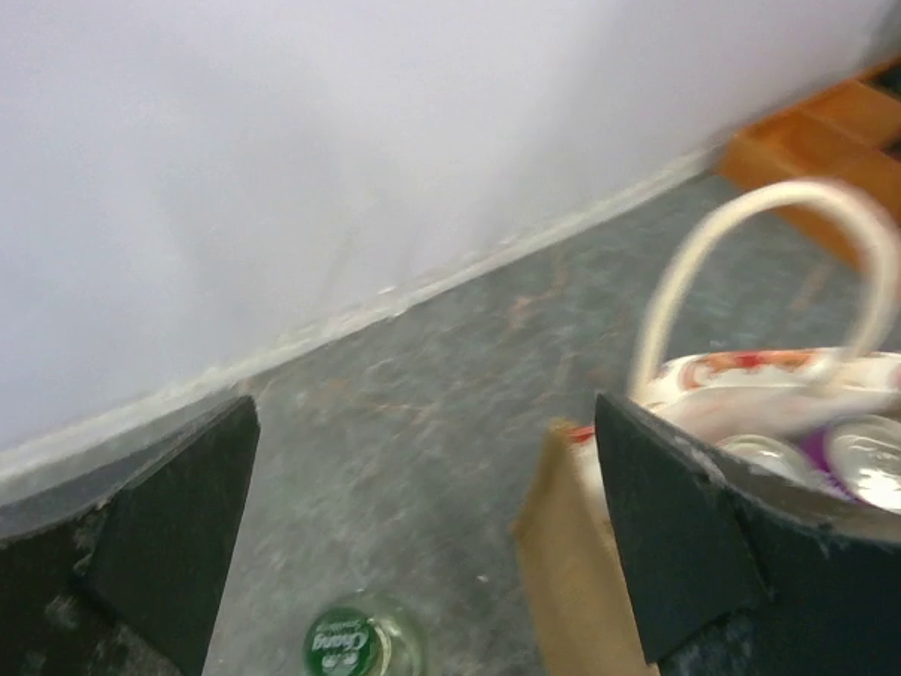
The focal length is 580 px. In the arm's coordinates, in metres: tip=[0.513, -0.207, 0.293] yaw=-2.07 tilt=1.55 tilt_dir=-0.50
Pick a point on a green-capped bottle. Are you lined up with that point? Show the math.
Green-capped bottle: pixel (366, 643)
Where the gripper would land if lowered straight down: (457, 631)
Offset right in the picture ≈ -0.029 m
Offset up in the picture ≈ -0.036 m
Picture right, in the arm's axes = (cos(yaw), sin(yaw)) = (cos(-2.07), sin(-2.07)) = (-0.479, -0.878)
Picture up, in the arm's axes = (-sin(yaw), cos(yaw)) = (0.878, -0.479)
Move = offset right × picture right + offset up × picture up = -0.029 × (-0.479, -0.878) + (-0.036) × (0.878, -0.479) = (-0.018, 0.043) m
Target = tip + move = (0.513, -0.207) + (-0.018, 0.043) = (0.495, -0.164) m
Distance to move = √((-0.018)² + 0.043²) = 0.047 m
Lined up (within 0.02 m)? 0.047 ≥ 0.02, so no
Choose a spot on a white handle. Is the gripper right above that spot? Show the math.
White handle: pixel (852, 211)
Where the gripper would land if lowered straight down: (457, 631)
Offset right in the picture ≈ 0.174 m
Offset up in the picture ≈ 0.106 m
Picture right, in the arm's axes = (cos(yaw), sin(yaw)) = (cos(-2.07), sin(-2.07)) = (-0.479, -0.878)
Picture up, in the arm's axes = (-sin(yaw), cos(yaw)) = (0.878, -0.479)
Move = offset right × picture right + offset up × picture up = 0.174 × (-0.479, -0.878) + 0.106 × (0.878, -0.479) = (0.010, -0.204) m
Target = tip + move = (0.513, -0.207) + (0.010, -0.204) = (0.523, -0.411) m
Distance to move = √(0.010² + (-0.204)²) = 0.204 m
Lined up (within 0.02 m)? 0.204 ≥ 0.02, so no
